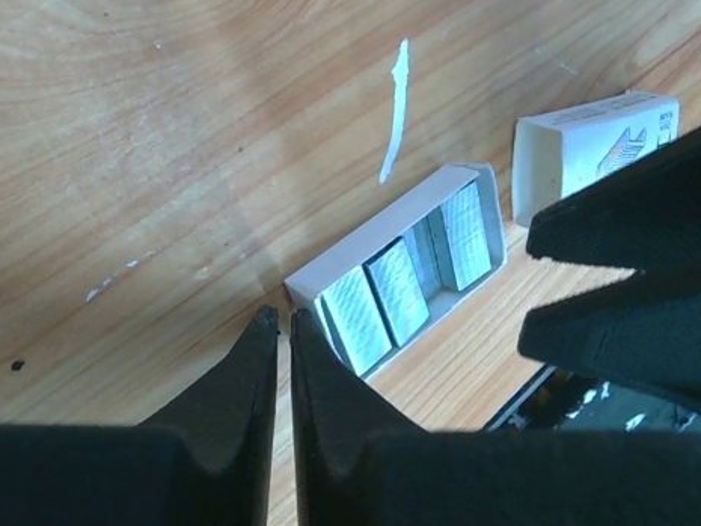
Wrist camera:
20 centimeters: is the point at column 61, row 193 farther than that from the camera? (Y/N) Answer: N
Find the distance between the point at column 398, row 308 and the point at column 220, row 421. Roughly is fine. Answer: 8 centimeters
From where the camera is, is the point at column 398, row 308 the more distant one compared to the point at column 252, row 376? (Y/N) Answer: Y
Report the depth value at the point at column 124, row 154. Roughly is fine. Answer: 12 centimeters
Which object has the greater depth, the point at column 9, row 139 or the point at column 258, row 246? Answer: the point at column 258, row 246
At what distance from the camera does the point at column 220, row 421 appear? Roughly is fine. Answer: 8 centimeters
